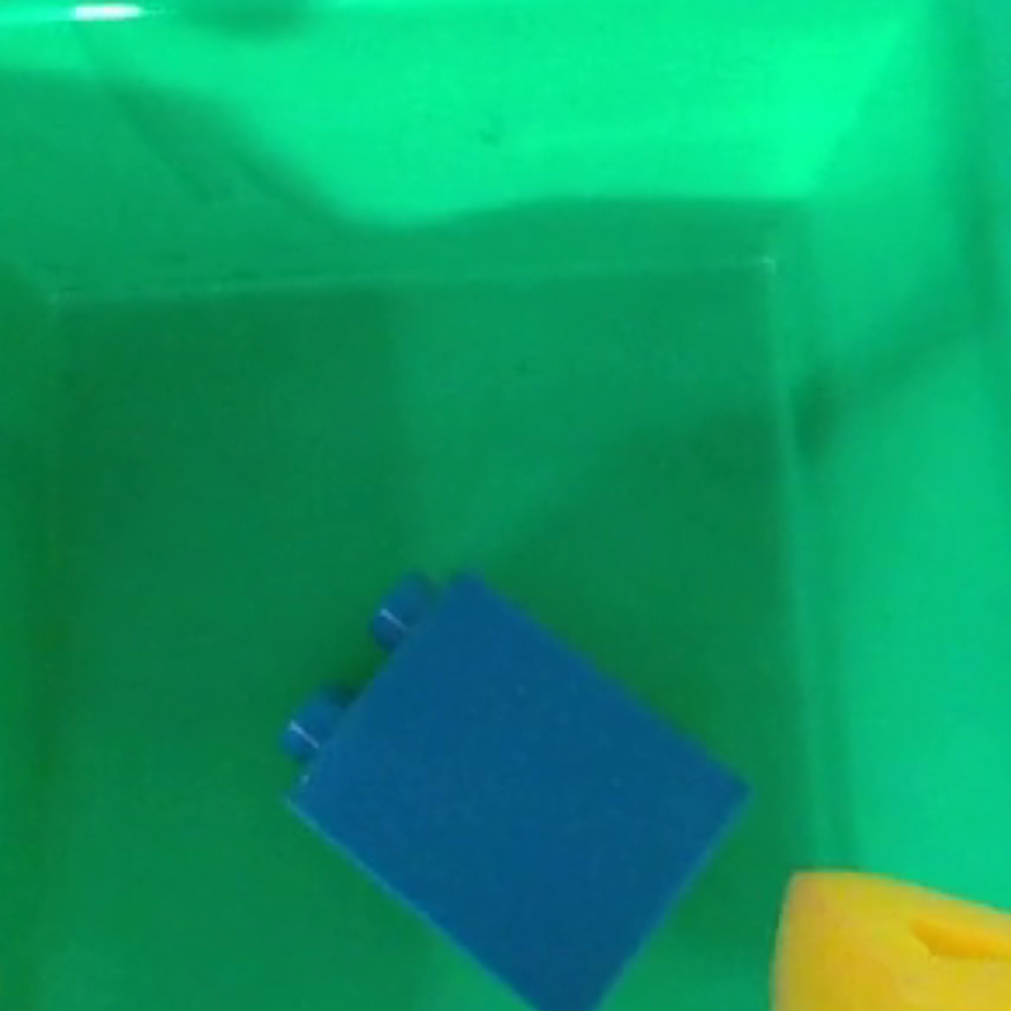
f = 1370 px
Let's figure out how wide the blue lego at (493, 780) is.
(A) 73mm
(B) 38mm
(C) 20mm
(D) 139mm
B
